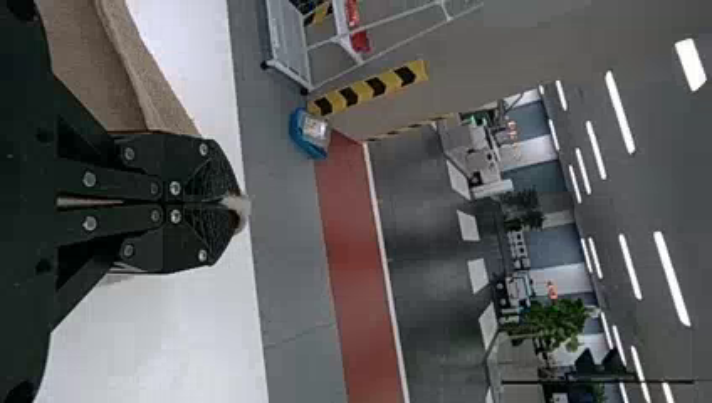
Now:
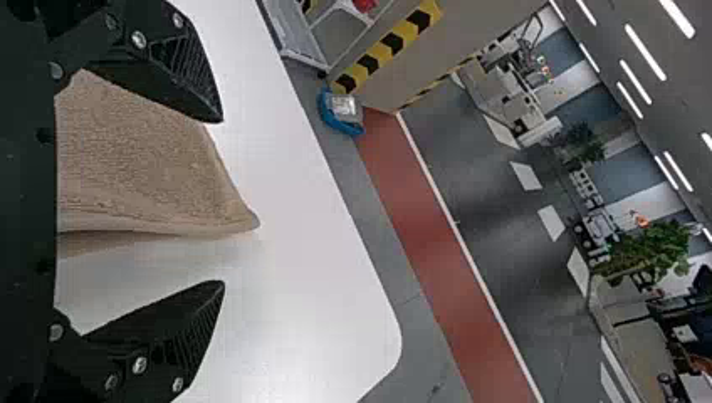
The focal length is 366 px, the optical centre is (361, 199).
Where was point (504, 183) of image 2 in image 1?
[445, 229]
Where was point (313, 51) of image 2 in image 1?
[302, 69]
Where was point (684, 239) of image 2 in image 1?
[581, 319]
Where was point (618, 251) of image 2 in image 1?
[526, 315]
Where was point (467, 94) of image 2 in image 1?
[438, 138]
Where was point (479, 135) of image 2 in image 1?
[437, 178]
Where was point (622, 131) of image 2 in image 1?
[562, 208]
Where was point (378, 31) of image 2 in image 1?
[366, 72]
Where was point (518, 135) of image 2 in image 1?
[472, 185]
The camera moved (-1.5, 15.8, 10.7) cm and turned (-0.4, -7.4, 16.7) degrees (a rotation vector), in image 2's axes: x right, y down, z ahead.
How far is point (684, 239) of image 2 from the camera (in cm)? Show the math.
Same point in image 1: (581, 319)
Lens distortion: small
With the camera's turn undone = (581, 319) rotated by (0.4, 7.4, -16.7) degrees = (679, 246)
Shift in y = 246 - 239 = 7 px, too small to triangulate
Depth ≈ 715.5 cm
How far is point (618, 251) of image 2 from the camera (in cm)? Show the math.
Same point in image 1: (526, 315)
Lens distortion: small
With the camera's turn undone = (526, 315) rotated by (0.4, 7.4, -16.7) degrees = (615, 258)
Shift in y = 258 - 251 = 7 px, too small to triangulate
Depth ≈ 758.8 cm
